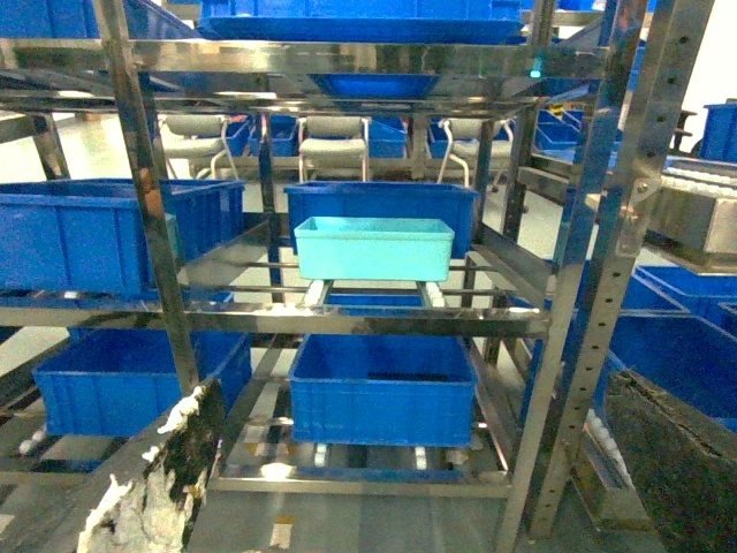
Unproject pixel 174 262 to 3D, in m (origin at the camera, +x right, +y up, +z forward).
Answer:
(-0.329, 0.039, 0.756)

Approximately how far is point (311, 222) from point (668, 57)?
76.1 centimetres

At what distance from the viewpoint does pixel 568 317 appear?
797 millimetres

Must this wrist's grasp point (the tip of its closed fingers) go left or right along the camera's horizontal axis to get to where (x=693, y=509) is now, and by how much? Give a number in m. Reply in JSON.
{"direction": "right", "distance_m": 0.045}

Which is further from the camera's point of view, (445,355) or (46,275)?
(445,355)

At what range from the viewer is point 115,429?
3.597ft

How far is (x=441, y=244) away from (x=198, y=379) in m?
0.536

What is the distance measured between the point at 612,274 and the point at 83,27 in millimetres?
1052

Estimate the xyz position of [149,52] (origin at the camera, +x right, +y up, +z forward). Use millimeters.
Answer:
(-306, 315, 624)

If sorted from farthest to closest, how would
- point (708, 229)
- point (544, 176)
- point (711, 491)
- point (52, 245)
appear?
point (544, 176) → point (52, 245) → point (708, 229) → point (711, 491)

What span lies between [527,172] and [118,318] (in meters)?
1.041

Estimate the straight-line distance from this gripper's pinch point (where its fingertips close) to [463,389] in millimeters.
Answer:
986

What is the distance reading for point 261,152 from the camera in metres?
1.412

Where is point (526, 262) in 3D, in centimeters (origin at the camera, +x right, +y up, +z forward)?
(33.4, 5.4, 104.3)

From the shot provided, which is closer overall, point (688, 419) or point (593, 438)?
point (688, 419)

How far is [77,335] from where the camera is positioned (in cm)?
135.3

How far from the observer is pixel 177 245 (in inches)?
30.41

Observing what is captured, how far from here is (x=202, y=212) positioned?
113.8cm

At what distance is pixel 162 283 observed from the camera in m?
0.771

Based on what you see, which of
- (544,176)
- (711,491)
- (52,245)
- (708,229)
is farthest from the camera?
(544,176)

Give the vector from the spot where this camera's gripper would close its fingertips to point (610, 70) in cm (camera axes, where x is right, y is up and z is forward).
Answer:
(30.3, 31.2, 52.0)

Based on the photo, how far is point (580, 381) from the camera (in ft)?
2.986

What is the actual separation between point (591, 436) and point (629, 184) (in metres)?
0.624

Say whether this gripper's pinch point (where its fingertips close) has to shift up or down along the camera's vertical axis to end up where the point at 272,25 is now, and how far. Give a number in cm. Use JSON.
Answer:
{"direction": "up", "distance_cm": 36.8}

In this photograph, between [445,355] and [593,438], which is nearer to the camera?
[593,438]

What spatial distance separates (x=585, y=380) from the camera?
35.75 inches
